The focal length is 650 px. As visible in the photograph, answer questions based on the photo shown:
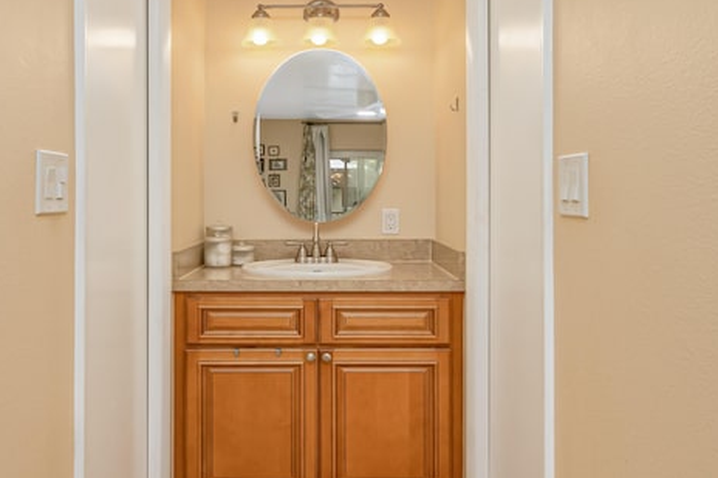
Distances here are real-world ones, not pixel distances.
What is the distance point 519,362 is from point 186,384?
46.0 inches

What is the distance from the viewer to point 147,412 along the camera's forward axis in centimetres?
213

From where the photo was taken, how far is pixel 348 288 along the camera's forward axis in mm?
2305

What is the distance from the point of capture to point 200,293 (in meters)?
2.27

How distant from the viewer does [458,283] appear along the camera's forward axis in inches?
90.7

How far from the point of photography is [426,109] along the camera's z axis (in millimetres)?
2877

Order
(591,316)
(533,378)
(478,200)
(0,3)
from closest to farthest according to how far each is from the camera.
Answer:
(0,3)
(591,316)
(533,378)
(478,200)

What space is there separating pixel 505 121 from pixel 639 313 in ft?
3.46

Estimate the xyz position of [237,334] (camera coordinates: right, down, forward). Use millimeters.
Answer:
(-434, 341, 2294)

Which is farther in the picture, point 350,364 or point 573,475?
point 350,364

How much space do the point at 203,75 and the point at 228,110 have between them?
0.61 feet

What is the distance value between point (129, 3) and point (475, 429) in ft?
5.67

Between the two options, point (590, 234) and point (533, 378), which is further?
point (533, 378)

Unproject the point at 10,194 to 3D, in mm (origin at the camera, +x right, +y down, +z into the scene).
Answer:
(-584, -75, 1043)

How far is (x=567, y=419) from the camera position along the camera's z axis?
1301 millimetres

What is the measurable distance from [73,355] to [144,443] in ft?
2.82

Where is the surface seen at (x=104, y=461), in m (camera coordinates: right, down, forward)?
(-0.67, 0.59, 1.69)

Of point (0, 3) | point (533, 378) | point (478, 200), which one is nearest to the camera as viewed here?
point (0, 3)

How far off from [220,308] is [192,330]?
124 mm

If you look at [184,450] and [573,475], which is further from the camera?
[184,450]

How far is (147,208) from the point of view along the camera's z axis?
2.09 metres

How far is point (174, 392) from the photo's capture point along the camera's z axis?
2.26 m

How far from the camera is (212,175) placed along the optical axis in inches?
111
